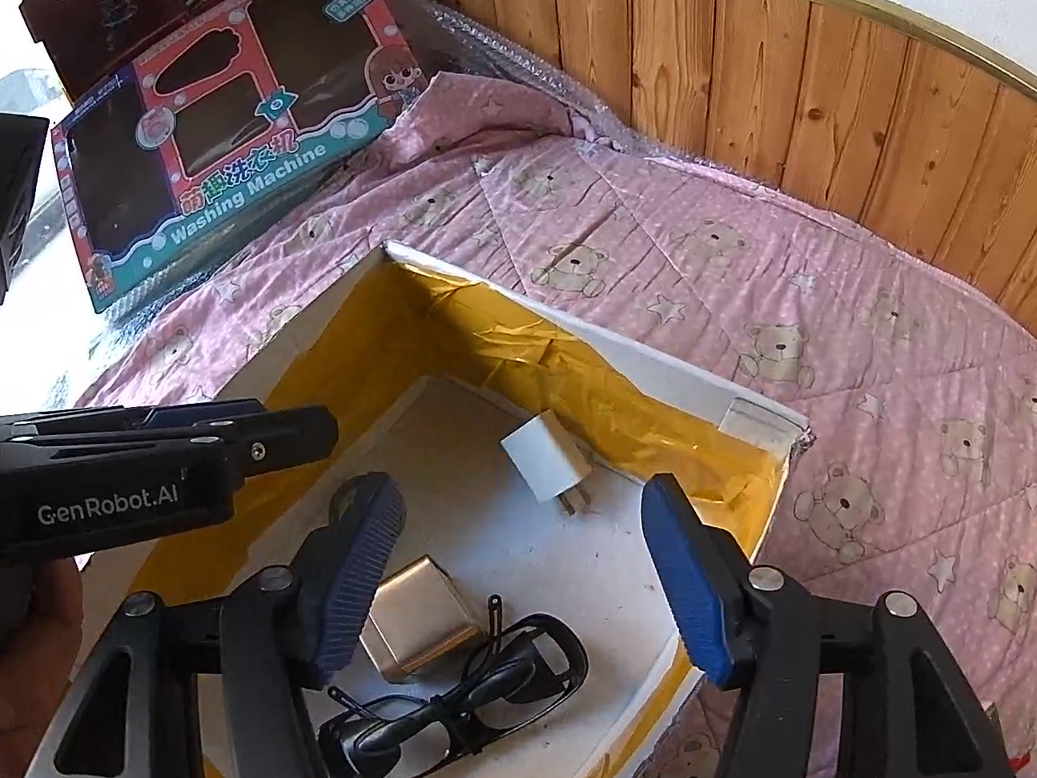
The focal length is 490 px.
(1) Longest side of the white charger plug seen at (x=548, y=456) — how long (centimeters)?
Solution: 5.9 centimeters
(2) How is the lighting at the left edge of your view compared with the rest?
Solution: The left edge is very bright and washed out, while the rest is more evenly lit.
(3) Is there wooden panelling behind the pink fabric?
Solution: Yes, there is.
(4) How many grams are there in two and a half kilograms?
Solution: 2,500 grams
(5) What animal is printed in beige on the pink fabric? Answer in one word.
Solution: Bear
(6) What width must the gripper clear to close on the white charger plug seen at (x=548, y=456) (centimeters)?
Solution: 3.5 centimeters
